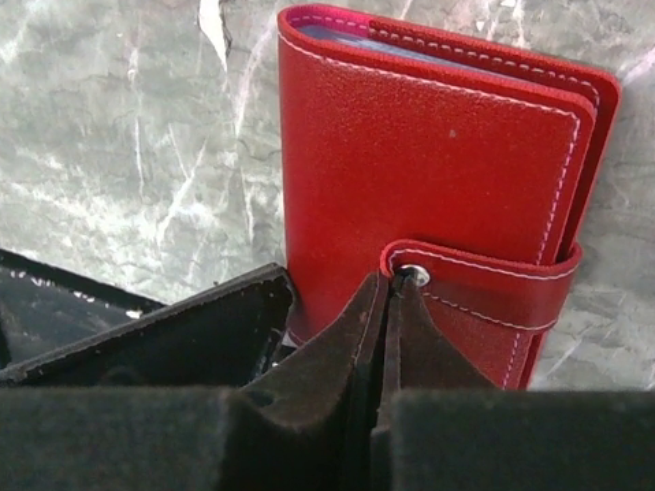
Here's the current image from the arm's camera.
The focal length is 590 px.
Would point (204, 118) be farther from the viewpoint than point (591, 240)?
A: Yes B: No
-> A
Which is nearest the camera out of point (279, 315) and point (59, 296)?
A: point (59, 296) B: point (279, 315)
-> B
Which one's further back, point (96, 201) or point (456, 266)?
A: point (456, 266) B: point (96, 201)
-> B
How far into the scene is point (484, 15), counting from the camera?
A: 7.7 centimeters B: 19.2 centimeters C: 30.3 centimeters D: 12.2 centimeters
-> D
